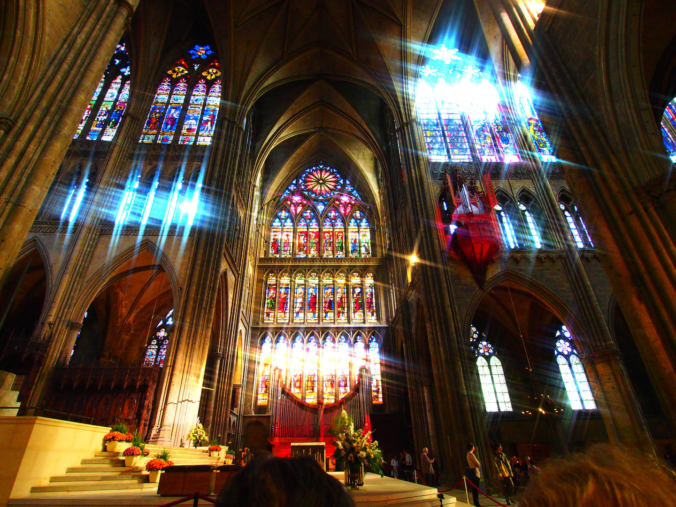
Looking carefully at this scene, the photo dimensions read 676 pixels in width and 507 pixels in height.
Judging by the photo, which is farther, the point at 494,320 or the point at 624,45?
the point at 494,320

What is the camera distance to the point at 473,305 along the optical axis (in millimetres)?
12859

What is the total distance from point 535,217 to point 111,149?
1727cm

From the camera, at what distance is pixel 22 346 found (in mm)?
11945

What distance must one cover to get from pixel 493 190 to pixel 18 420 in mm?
13707

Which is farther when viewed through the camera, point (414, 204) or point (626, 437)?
point (414, 204)

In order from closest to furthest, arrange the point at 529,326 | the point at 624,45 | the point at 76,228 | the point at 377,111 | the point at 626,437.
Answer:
the point at 624,45 → the point at 626,437 → the point at 76,228 → the point at 529,326 → the point at 377,111

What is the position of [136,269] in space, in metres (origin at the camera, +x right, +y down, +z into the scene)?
(-8.22, 0.64, 15.74)

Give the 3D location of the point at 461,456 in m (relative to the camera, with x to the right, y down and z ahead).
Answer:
(3.38, 5.55, 10.55)

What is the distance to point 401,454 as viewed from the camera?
16.8m

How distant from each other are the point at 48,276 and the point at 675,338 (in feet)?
53.6

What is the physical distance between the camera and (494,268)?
13.3 meters

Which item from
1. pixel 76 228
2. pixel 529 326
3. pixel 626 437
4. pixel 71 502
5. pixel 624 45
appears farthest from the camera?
pixel 529 326

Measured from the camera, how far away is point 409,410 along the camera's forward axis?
18.7 metres

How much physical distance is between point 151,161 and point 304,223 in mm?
11269

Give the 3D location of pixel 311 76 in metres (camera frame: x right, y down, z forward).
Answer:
(-1.47, -10.00, 21.83)

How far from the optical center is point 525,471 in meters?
13.3

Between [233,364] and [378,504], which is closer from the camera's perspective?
[378,504]

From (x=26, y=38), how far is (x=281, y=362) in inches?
704

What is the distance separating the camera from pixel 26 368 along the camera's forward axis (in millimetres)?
12008

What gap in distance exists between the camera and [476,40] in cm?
1891

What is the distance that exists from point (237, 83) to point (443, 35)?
1060cm

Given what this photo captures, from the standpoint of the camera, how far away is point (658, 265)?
5.16 metres
